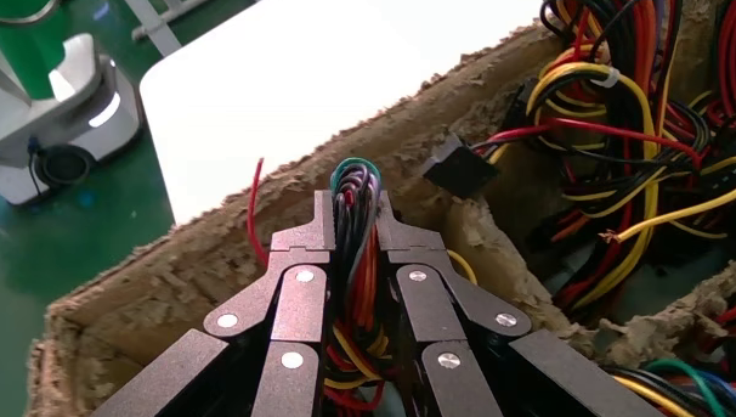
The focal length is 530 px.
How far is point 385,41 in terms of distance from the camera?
2.177 ft

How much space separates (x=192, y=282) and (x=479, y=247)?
10.5 cm

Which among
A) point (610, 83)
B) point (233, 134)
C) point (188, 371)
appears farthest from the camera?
point (233, 134)

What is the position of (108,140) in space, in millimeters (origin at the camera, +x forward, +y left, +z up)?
(1859, 954, 250)

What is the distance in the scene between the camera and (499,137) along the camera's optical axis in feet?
0.549

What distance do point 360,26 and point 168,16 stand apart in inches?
81.87

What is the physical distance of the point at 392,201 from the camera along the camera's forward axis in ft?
0.638

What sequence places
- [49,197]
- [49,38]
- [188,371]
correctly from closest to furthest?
[188,371] → [49,38] → [49,197]

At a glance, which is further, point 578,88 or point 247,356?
point 578,88

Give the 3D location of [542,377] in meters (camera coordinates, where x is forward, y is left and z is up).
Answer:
(0.091, -0.029, -0.028)

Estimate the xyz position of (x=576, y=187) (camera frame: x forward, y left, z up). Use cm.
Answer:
(19.6, -7.3, 0.7)

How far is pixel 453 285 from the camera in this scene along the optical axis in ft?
0.383

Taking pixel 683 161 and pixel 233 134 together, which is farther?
pixel 233 134

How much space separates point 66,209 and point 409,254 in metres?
2.106

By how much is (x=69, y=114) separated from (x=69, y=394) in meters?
1.898

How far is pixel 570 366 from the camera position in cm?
9.2

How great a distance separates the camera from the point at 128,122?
187.6 centimetres

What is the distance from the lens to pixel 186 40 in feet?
7.483

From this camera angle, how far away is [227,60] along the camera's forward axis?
0.780m

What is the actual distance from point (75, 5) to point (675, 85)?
370.0 cm

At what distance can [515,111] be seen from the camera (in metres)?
0.180

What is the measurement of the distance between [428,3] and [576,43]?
0.547 meters

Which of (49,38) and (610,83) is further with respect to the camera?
(49,38)
